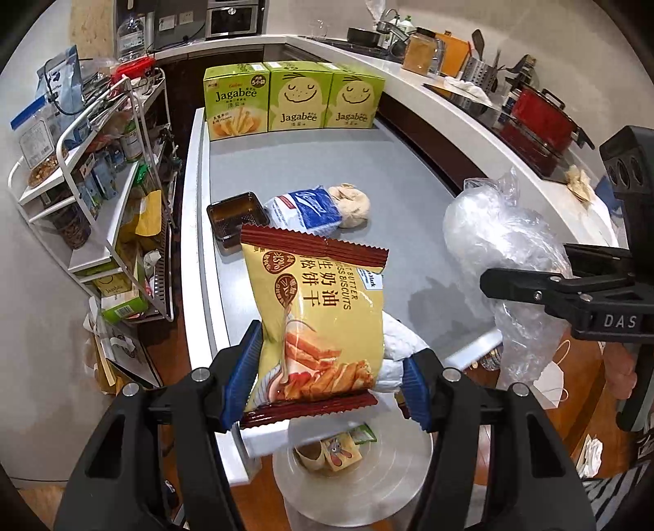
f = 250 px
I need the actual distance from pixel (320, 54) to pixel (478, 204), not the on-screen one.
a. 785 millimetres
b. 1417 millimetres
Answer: a. 785 millimetres
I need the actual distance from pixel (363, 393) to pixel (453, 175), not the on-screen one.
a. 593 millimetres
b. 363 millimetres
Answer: b. 363 millimetres
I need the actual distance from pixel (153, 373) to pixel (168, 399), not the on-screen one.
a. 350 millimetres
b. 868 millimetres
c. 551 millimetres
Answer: b. 868 millimetres
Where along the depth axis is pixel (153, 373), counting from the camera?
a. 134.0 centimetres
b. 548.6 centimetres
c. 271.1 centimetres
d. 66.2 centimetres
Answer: d. 66.2 centimetres
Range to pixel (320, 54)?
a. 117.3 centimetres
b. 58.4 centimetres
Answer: b. 58.4 centimetres
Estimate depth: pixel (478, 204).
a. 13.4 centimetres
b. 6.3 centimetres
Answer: a. 13.4 centimetres
